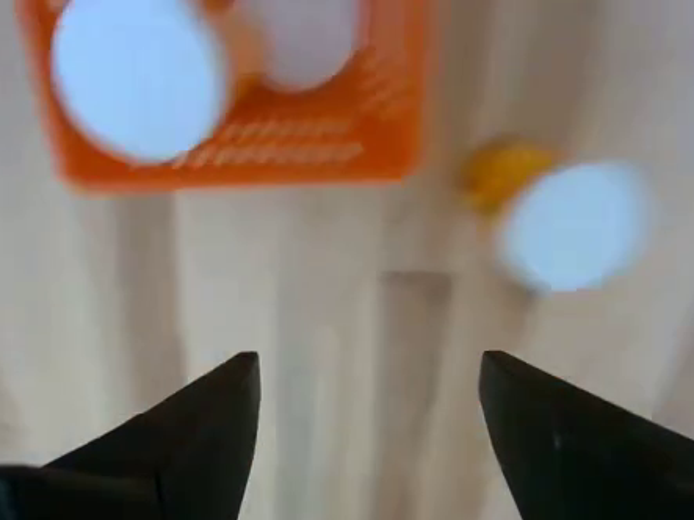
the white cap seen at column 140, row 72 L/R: left
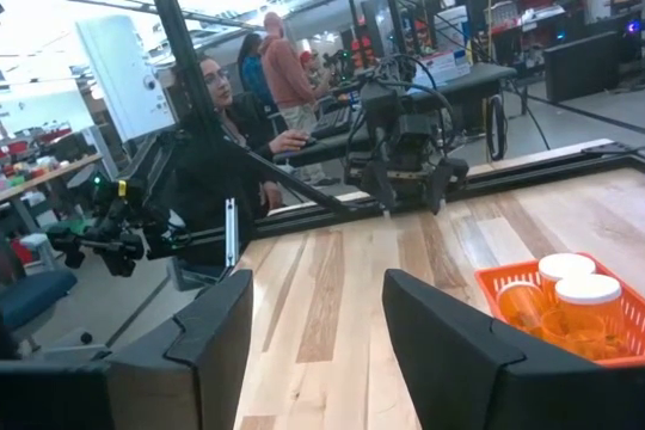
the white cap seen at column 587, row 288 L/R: right
